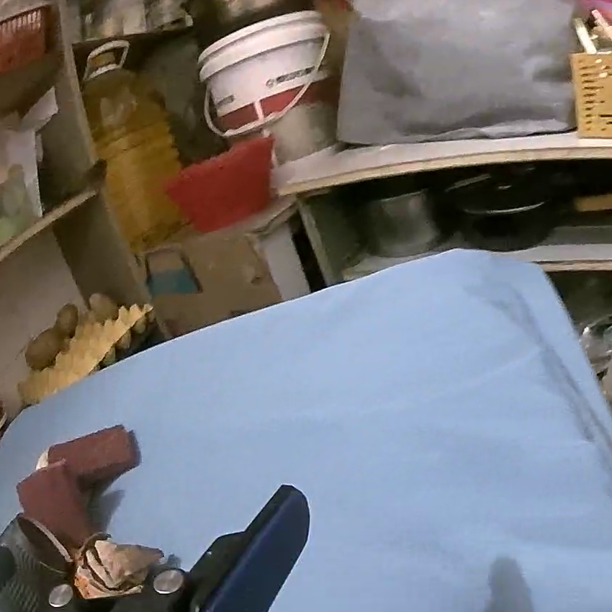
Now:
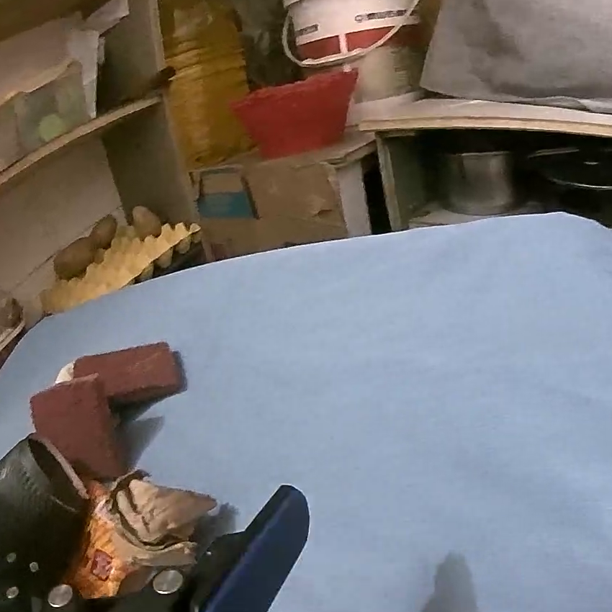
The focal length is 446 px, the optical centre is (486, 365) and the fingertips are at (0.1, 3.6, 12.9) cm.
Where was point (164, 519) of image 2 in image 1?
[121, 568]
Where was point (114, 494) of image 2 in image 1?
[84, 553]
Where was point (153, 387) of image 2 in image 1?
[113, 464]
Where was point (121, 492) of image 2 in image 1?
[89, 551]
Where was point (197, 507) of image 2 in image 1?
[145, 557]
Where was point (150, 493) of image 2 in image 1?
[110, 549]
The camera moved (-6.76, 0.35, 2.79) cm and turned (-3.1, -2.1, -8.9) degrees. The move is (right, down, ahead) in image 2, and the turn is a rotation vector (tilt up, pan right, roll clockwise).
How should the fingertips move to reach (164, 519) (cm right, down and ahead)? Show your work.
Match in image 1: (121, 568)
Lens distortion: too large to triangulate
Estimated depth ~ 14.5 cm
Right of the camera ~ -13.7 cm
Down from the camera ~ 6.5 cm
From the fingertips = (right, down, depth) - fingertips = (-13.7, 6.5, 14.5) - (0.1, 3.6, 12.9) = (-13.8, 2.9, 1.6) cm
Is that point where the fingertips would close? no
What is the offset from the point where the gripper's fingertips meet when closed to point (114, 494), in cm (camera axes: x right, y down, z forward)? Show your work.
Match in image 1: (84, 553)
Lens distortion: too large to triangulate
Estimated depth ~ 14.2 cm
Right of the camera ~ -16.7 cm
Down from the camera ~ 5.8 cm
From the fingertips = (right, down, depth) - fingertips = (-16.7, 5.8, 14.2) - (0.1, 3.6, 12.9) = (-16.8, 2.2, 1.3) cm
Is that point where the fingertips would close? no
